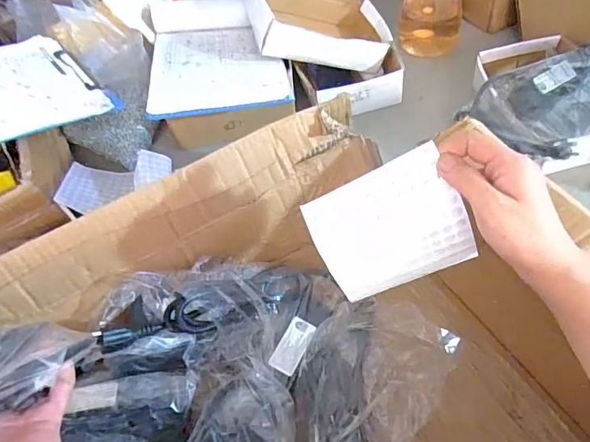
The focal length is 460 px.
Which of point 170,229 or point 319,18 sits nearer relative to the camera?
point 170,229

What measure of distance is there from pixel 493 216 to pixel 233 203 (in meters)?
0.323

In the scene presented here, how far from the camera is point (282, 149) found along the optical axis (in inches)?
22.01

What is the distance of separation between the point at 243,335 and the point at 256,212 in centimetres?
14.9

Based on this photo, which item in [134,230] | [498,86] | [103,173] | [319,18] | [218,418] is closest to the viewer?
[218,418]

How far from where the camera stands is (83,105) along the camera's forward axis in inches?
26.63

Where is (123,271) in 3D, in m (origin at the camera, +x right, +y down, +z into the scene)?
(-0.189, 0.056, 0.535)

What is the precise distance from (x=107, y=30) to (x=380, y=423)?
0.786 meters

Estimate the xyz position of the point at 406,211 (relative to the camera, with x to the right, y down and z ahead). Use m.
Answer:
(0.095, -0.008, 0.380)

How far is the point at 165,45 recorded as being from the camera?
83.0 cm

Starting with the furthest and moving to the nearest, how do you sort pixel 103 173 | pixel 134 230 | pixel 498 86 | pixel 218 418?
pixel 103 173, pixel 498 86, pixel 134 230, pixel 218 418

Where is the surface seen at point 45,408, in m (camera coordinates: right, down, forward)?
(-0.191, 0.145, 0.378)

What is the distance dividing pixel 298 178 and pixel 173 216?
0.511 ft

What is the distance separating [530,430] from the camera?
458 millimetres

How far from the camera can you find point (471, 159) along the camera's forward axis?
0.353m

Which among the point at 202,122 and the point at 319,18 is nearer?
the point at 202,122

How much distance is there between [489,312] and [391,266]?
226 millimetres

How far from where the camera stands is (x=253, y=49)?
804mm

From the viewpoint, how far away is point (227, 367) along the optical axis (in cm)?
51.8

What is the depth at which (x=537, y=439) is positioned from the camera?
0.451 meters

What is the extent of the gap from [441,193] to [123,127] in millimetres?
601

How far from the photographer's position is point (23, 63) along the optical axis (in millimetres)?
734

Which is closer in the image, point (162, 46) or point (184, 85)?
point (184, 85)
